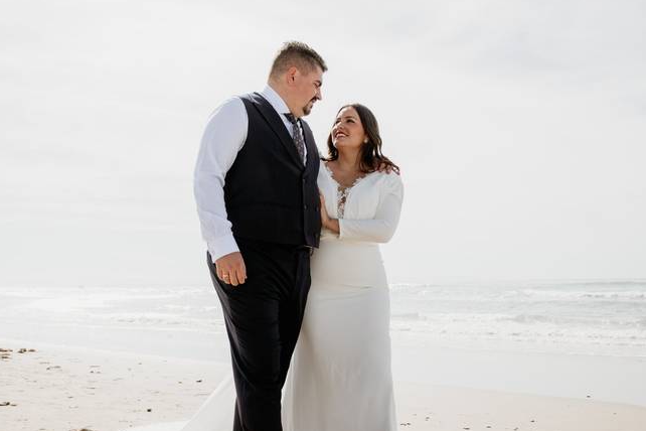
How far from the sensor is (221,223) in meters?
2.65

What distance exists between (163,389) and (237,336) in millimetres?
4092

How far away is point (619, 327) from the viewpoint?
1513 cm

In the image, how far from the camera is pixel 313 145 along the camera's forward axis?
309 centimetres

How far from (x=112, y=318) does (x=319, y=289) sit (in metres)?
17.2

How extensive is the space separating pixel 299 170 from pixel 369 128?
2.43 ft

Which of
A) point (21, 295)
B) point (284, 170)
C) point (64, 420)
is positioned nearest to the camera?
point (284, 170)

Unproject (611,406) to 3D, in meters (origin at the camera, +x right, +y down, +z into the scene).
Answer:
(2.85, 1.89, 6.12)

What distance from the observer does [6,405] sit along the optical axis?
4915mm

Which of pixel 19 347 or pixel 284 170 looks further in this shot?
pixel 19 347

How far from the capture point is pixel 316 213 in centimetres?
300

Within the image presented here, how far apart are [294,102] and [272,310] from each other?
3.31 feet

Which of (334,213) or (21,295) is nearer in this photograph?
(334,213)

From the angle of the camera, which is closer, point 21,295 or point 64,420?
point 64,420

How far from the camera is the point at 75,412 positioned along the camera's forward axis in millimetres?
4881

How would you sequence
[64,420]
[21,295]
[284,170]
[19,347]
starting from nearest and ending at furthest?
[284,170], [64,420], [19,347], [21,295]

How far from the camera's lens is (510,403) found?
6.28 m

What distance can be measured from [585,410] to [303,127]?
14.7ft

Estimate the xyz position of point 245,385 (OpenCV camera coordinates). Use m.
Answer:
(-0.37, 0.79, 2.82)

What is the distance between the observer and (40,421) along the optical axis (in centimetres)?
441

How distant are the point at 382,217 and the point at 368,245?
184 millimetres

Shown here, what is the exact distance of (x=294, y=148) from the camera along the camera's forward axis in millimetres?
2870

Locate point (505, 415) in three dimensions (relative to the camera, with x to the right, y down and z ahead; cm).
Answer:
(169, 185, 566)
